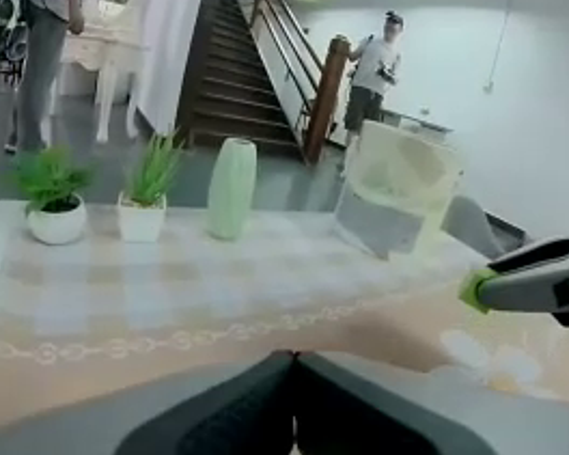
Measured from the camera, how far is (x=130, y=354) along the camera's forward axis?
0.730 ft

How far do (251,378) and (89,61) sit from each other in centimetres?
263.9

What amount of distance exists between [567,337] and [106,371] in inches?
22.06

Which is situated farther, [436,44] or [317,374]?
[436,44]

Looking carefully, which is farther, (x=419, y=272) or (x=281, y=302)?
(x=419, y=272)

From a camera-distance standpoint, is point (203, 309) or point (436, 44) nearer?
point (203, 309)

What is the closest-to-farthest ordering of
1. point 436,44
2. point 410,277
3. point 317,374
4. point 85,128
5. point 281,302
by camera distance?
point 317,374 → point 281,302 → point 410,277 → point 85,128 → point 436,44

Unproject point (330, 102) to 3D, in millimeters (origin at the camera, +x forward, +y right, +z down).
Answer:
(3043, 458, -1237)

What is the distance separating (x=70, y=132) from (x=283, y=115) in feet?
7.298

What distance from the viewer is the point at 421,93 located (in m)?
3.239

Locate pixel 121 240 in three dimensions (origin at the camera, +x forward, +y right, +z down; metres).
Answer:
(0.351, -0.186, 0.017)

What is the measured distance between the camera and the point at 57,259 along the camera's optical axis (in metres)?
0.286

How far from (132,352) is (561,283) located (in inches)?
12.36

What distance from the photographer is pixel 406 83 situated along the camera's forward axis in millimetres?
3358

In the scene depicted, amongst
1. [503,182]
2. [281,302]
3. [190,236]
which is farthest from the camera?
[503,182]

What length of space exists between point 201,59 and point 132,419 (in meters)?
2.665

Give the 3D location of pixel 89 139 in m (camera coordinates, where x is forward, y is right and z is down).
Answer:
(2.202, -1.486, -0.649)

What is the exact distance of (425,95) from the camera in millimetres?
3200

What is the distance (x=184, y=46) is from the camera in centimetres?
216.6

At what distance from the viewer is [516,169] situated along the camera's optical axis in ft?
8.456

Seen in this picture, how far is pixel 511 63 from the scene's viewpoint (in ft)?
8.114

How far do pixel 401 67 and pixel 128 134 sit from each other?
118.79 inches

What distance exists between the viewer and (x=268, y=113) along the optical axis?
11.260 ft
